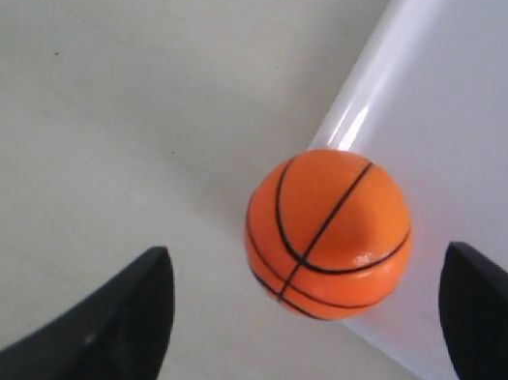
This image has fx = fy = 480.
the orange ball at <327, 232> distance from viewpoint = 14 centimeters.
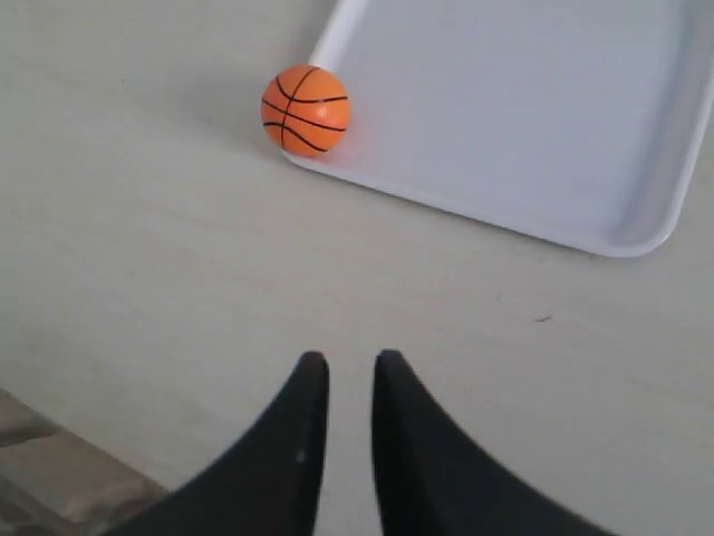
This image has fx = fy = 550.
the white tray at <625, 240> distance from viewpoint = 31 centimeters.
